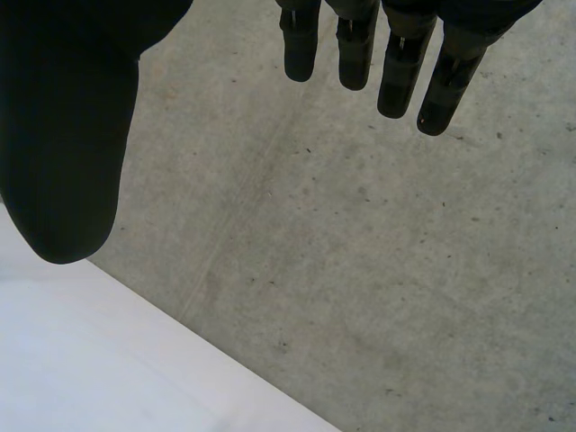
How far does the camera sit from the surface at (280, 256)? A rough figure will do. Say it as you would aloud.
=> Six hundred eighty-seven millimetres
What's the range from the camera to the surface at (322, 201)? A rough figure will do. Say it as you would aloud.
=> Six hundred seventy-six millimetres
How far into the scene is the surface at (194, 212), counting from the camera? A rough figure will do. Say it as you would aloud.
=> Seven hundred thirty-two millimetres
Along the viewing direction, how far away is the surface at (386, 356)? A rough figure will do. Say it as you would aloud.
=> Six hundred thirty-one millimetres
